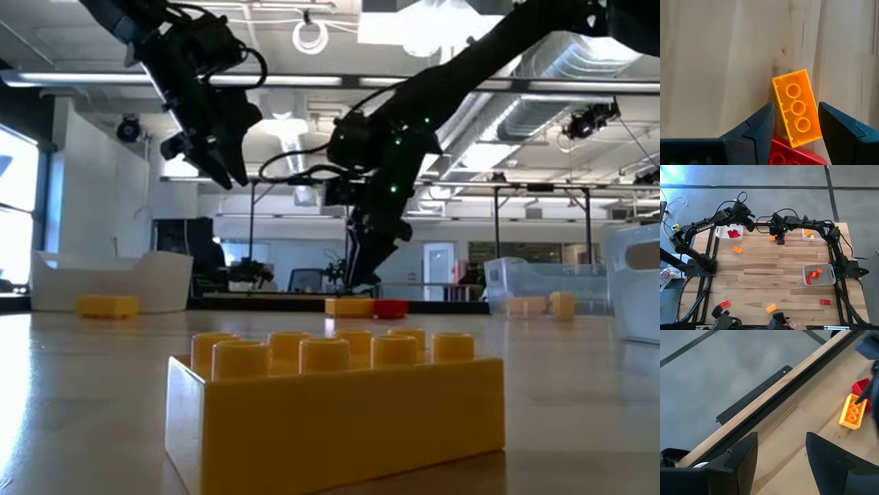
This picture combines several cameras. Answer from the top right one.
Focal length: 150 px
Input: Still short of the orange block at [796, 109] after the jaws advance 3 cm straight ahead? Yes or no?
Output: no
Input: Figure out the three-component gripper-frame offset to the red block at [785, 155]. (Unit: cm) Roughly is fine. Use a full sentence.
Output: The move that takes the tool tip to the red block at [785, 155], in its own frame, is 1 cm to the left, 5 cm down and 0 cm forward.
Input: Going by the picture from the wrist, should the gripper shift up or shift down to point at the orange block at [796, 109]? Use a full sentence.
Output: In image space, the end effector points at the orange block at [796, 109] after moving down.
